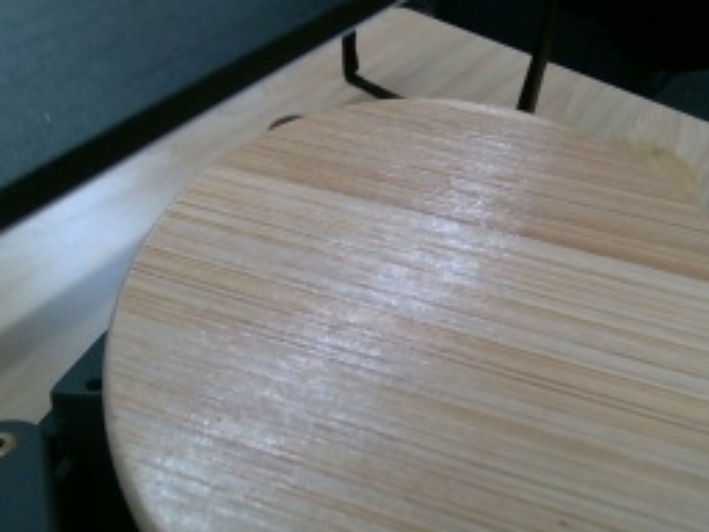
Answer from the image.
> Camera distance of the lid at (459, 362)? Roughly is fine.
roughly 70mm
> Compare the spot at (70, 42) with the spot at (431, 379): which one is closer to the camera?
the spot at (431, 379)
> how far between the lid at (459, 362) and the spot at (70, 172)
Roughly is fine.
roughly 190mm
> Judging from the image, how far is the spot at (84, 141) from the spot at (371, 332)? Roughly is fine.
roughly 182mm
> Which is further off, the spot at (371, 332) or the spot at (84, 141)?
the spot at (84, 141)
> Depth comparison between the spot at (605, 392) and the spot at (70, 172): which is farther?
the spot at (70, 172)
> camera to the spot at (663, 472) distance pls
Roughly is fine.
roughly 62mm
